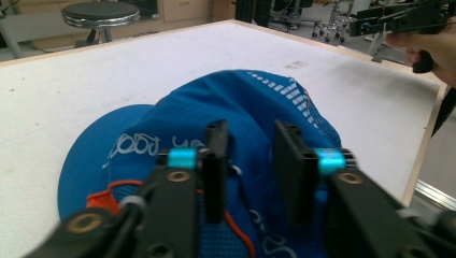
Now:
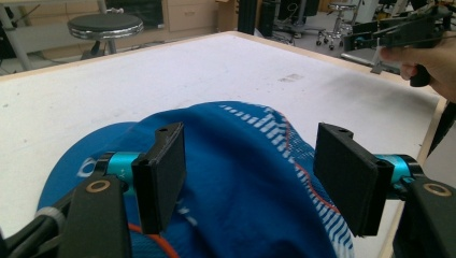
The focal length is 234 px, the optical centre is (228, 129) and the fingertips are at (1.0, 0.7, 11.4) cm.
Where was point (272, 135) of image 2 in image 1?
[297, 102]
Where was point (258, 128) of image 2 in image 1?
[285, 95]
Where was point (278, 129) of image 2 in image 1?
[301, 97]
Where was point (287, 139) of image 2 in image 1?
[308, 108]
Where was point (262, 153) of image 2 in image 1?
[291, 119]
